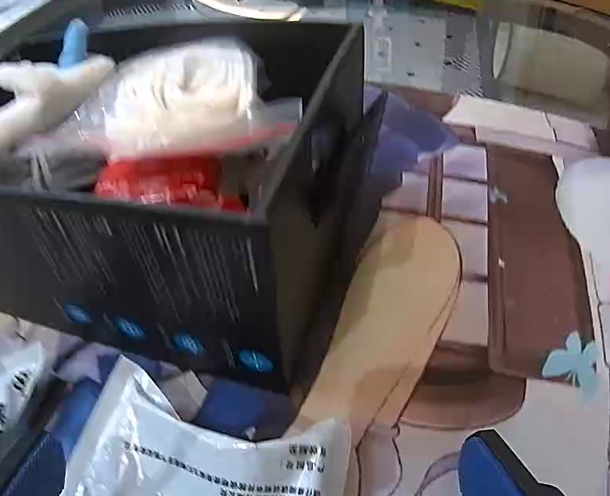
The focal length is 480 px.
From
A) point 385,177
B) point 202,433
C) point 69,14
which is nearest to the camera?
point 202,433

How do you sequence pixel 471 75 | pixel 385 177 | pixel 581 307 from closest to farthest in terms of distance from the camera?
pixel 581 307, pixel 385 177, pixel 471 75

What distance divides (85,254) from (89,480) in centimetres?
6.4

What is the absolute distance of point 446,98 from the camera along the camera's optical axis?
0.898ft

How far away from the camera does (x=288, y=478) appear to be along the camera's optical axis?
0.112 m

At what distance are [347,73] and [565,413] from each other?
13.3 centimetres

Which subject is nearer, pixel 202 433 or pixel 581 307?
pixel 202 433

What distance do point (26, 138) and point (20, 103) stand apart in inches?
0.65

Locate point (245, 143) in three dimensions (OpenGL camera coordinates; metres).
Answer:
(-0.016, 0.029, -0.132)

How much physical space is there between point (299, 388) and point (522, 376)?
7.6 centimetres

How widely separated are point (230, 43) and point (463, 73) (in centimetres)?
22.4

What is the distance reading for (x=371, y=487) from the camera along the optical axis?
0.408ft

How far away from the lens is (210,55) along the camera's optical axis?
0.555 ft

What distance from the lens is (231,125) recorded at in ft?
0.435

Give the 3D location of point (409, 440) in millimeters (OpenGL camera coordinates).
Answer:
(32, -57, -134)

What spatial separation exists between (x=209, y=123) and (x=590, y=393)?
5.99 inches

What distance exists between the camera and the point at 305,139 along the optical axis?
0.115 metres

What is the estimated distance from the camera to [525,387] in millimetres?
144

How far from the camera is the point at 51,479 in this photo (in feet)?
0.289

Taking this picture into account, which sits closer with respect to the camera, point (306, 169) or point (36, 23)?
point (306, 169)

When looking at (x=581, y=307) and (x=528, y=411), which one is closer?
(x=528, y=411)

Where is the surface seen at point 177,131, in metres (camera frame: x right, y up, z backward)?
(-0.035, 0.034, -0.131)

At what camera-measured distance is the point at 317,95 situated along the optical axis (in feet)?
0.414
